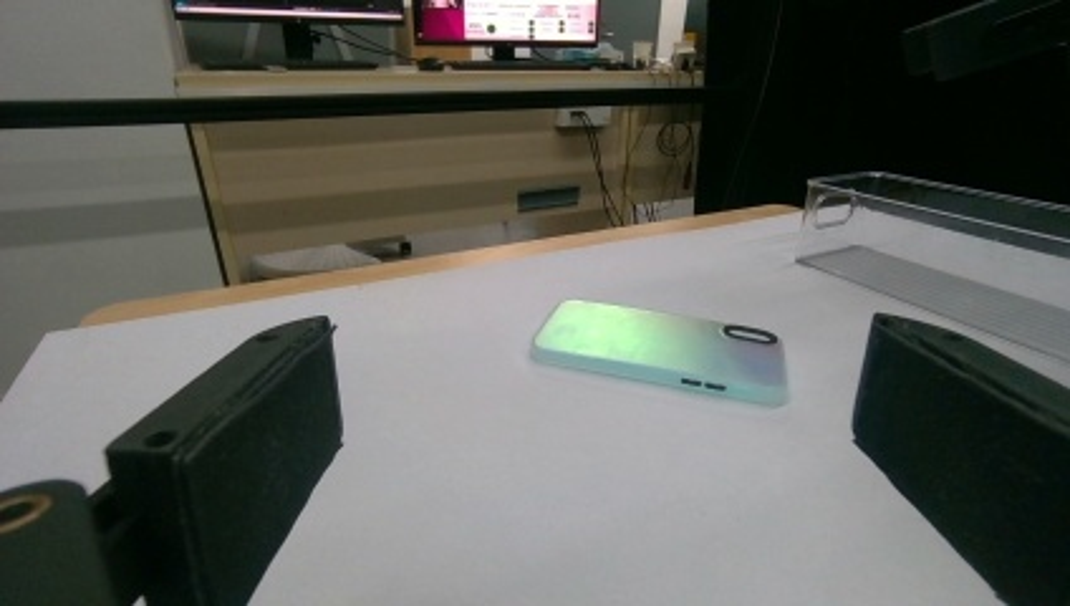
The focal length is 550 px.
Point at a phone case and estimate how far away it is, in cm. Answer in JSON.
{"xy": [697, 354], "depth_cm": 32.2}
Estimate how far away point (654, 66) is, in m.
1.760
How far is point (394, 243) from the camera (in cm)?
226.7
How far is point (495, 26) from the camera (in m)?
1.754
